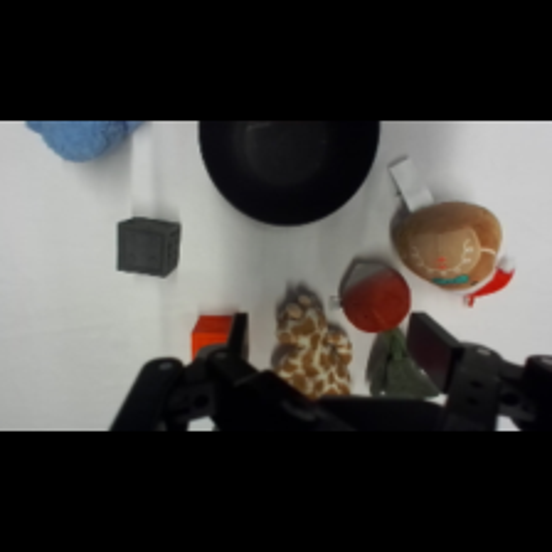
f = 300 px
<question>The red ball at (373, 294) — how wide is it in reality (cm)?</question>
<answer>8.2</answer>
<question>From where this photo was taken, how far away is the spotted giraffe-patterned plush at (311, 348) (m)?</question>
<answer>0.372</answer>
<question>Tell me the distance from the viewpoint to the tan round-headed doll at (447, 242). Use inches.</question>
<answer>12.0</answer>
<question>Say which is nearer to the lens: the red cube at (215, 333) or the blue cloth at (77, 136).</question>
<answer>blue cloth</answer>
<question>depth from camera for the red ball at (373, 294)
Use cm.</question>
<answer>33.2</answer>
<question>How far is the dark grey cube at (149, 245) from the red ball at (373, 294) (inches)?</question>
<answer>10.0</answer>
